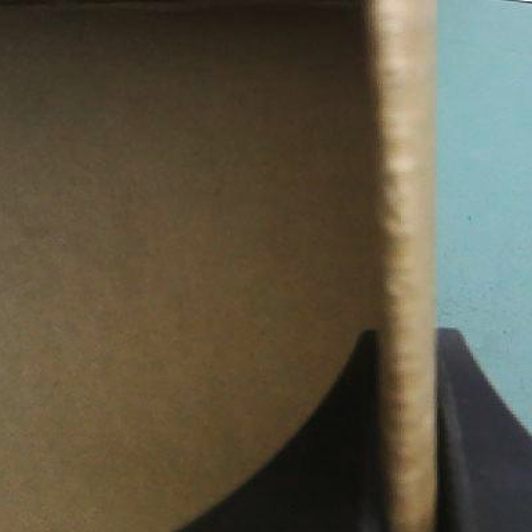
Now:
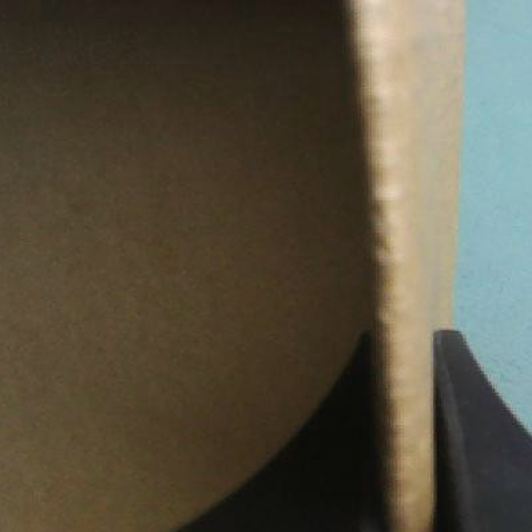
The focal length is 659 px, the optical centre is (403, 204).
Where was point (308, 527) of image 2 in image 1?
on the gripper
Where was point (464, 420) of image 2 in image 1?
on the gripper
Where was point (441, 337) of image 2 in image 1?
on the gripper
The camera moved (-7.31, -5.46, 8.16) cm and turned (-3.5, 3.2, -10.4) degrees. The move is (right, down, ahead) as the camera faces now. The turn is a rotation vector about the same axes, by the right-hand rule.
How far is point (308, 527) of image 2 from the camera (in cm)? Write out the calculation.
Match in image 1: it moves with the camera, so can't triangulate
Depth by eye ≈ 6.3 cm
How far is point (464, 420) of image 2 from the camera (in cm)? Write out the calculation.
Match in image 1: it moves with the camera, so can't triangulate
Depth by eye ≈ 8.7 cm
